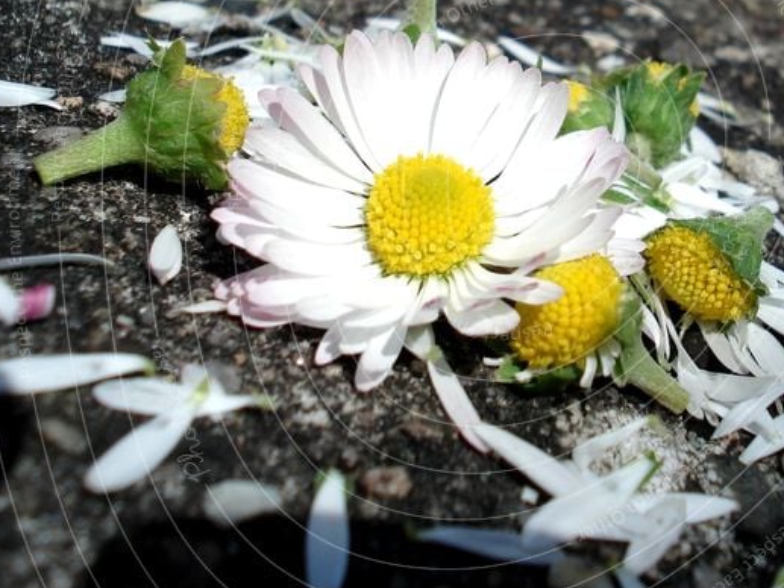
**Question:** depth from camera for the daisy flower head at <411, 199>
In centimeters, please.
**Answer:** 8.0 cm.

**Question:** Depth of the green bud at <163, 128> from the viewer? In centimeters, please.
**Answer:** 8.4 cm.

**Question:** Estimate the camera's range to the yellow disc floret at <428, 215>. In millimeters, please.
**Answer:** 79 mm.

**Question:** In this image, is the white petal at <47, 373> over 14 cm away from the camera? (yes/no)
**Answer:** No.

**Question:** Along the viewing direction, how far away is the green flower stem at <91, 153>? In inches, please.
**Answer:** 3.4 in.

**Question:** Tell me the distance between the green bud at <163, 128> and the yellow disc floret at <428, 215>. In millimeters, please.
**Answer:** 18 mm.

